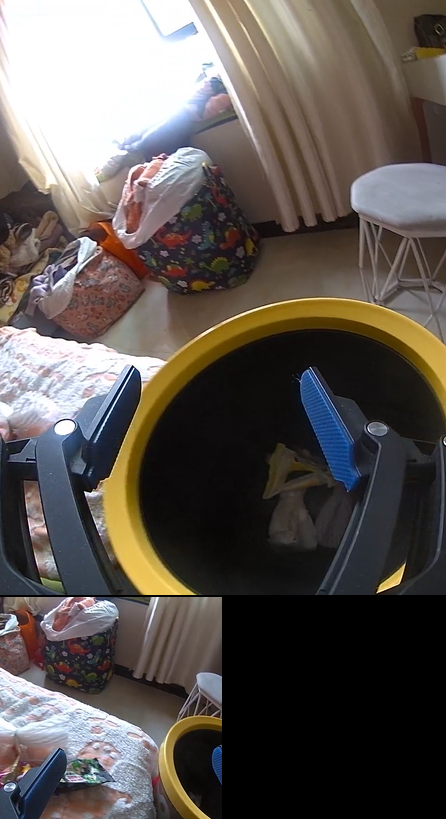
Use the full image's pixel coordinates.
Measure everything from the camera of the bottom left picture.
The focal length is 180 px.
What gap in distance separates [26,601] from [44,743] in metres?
1.580

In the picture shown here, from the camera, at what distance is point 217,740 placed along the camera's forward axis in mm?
336

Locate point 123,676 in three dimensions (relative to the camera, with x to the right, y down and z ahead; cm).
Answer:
(9.8, -26.5, 147.3)

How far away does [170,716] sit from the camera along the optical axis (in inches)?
47.21

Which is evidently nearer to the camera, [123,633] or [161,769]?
[161,769]

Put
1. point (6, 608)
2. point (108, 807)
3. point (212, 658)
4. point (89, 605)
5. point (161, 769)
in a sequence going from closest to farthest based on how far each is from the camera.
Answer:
point (108, 807) < point (161, 769) < point (89, 605) < point (212, 658) < point (6, 608)

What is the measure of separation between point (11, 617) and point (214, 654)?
154.3 centimetres

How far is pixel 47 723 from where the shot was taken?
0.216 m

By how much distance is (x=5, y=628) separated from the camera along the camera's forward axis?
3.411 ft

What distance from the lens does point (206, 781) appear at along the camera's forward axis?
0.383 metres

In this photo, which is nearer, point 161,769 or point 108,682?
point 161,769

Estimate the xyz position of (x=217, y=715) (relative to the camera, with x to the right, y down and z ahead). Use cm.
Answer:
(52.2, 3.9, 76.9)

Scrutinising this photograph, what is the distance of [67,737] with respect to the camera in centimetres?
22.5

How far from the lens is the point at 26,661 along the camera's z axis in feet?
4.353

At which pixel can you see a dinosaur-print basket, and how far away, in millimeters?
(79,661), 1068 millimeters

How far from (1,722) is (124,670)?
1300 mm

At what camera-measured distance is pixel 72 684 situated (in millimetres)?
1191

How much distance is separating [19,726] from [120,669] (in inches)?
49.74
